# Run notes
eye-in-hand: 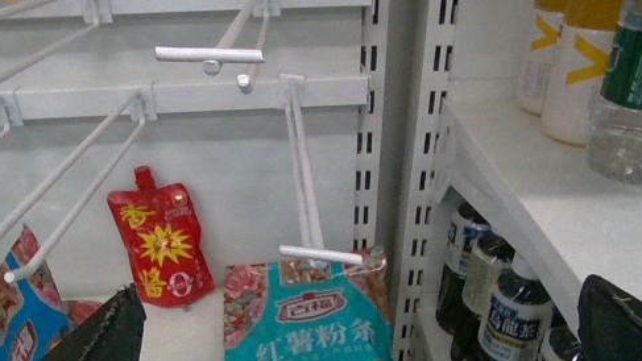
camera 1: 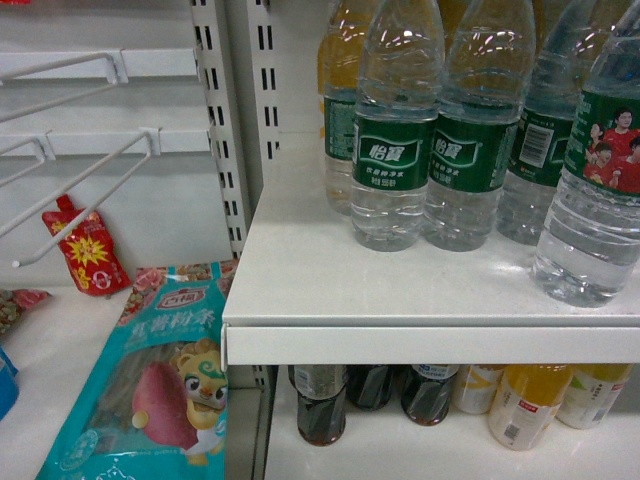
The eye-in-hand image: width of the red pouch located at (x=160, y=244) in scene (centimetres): 9
